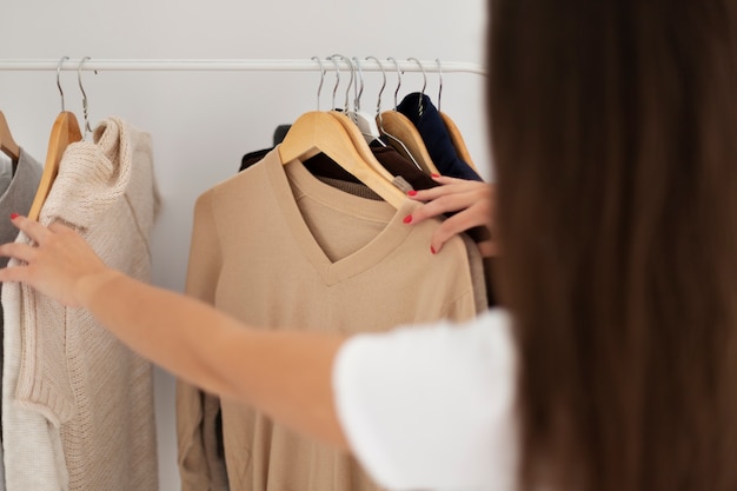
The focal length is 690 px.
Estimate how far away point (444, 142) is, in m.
0.946
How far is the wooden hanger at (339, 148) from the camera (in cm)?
87.9
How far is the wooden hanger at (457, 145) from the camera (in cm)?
97.0
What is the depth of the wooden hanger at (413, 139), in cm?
95.1
